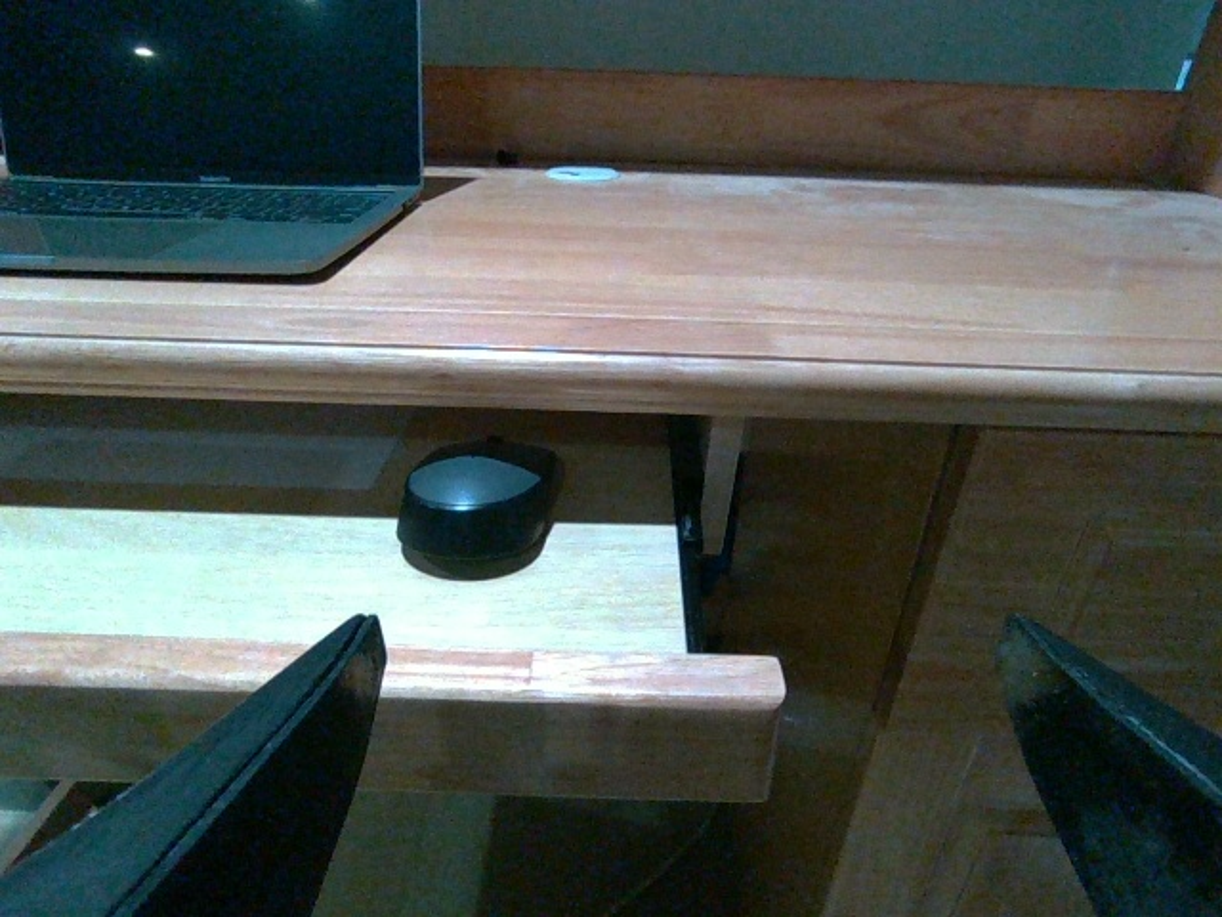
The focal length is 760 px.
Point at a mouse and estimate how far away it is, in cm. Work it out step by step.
Location: (478, 507)
Edge pixels: (403, 493), (551, 523)
Apparent span = √((551 - 403)² + (523 - 493)²) = 151 px
Physical span ≈ 6.2 cm
Distance from the camera = focal length · physical span / apparent span = 760 · 6.2 / 151 = 31.2 cm
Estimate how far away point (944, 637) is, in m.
0.378
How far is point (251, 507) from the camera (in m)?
0.341
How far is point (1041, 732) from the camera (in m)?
0.091
